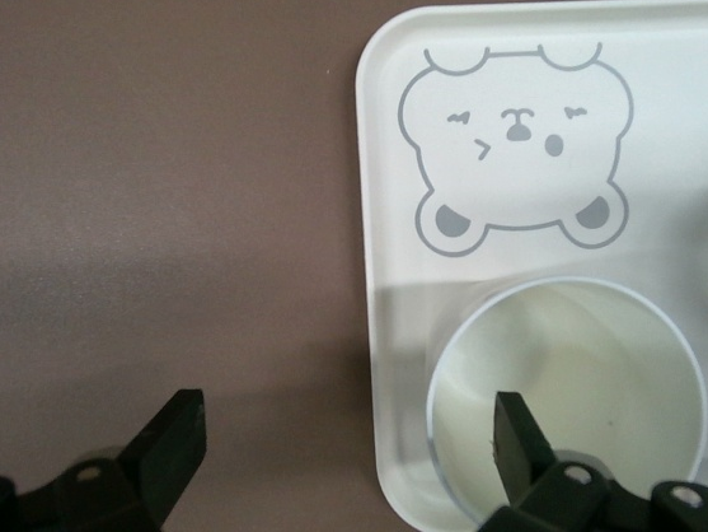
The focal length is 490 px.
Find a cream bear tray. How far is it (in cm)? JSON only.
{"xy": [577, 138], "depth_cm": 21.7}
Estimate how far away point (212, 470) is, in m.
0.216
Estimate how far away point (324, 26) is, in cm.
21.7
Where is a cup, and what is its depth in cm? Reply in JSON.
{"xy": [603, 369], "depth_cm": 20.0}
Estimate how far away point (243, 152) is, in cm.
21.6
